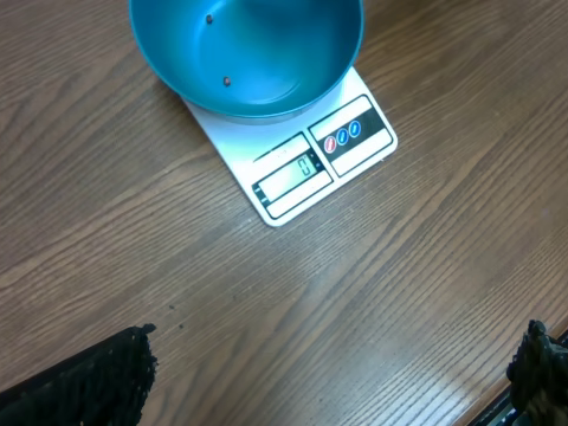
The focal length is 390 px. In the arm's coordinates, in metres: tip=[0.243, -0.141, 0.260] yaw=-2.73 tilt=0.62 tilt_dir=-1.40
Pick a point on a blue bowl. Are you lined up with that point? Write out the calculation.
Blue bowl: at (277, 46)
Spot straight below the gripper: (290, 290)
Gap right in the image ≈ -0.020 m
Gap up in the image ≈ 0.222 m
Image right, in the arm's axes = (cos(yaw), sin(yaw)) = (cos(-2.73), sin(-2.73)) = (-0.916, -0.400)
Image up, in the arm's axes = (-sin(yaw), cos(yaw)) = (0.400, -0.916)
Move = gap right × image right + gap up × image up = -0.020 × (-0.916, -0.400) + 0.222 × (0.400, -0.916) = (0.107, -0.195) m
New position = tip + move = (0.243, -0.141) + (0.107, -0.195) = (0.350, -0.336) m
Distance to move = √(0.107² + (-0.195)²) = 0.222 m
Lined up (within 0.02 m)? 0.222 ≥ 0.02, so no
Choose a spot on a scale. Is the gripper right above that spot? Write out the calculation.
Scale: at (294, 155)
Spot straight below the gripper: (290, 290)
Gap right in the image ≈ -0.001 m
Gap up in the image ≈ 0.124 m
Image right, in the arm's axes = (cos(yaw), sin(yaw)) = (cos(-2.73), sin(-2.73)) = (-0.916, -0.400)
Image up, in the arm's axes = (-sin(yaw), cos(yaw)) = (0.400, -0.916)
Move = gap right × image right + gap up × image up = -0.001 × (-0.916, -0.400) + 0.124 × (0.400, -0.916) = (0.051, -0.113) m
New position = tip + move = (0.243, -0.141) + (0.051, -0.113) = (0.294, -0.254) m
Distance to move = √(0.051² + (-0.113)²) = 0.124 m
Lined up (within 0.02 m)? 0.124 ≥ 0.02, so no
